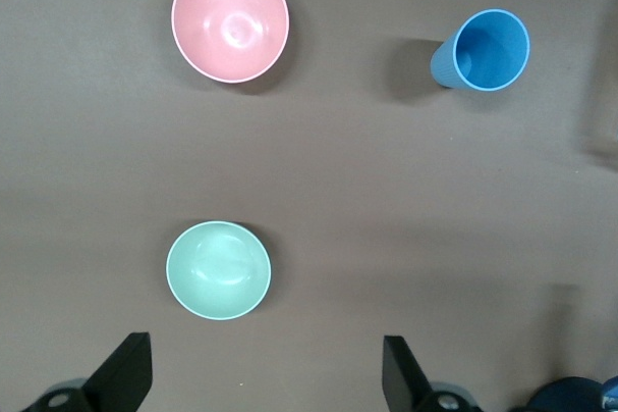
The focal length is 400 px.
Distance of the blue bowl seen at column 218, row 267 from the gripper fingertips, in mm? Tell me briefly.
approx 400 mm
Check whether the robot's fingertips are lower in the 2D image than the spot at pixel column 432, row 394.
No.
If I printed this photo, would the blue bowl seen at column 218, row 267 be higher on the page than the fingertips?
Yes.
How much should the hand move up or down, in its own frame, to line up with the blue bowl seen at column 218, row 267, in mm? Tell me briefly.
Move the gripper 78 mm down.
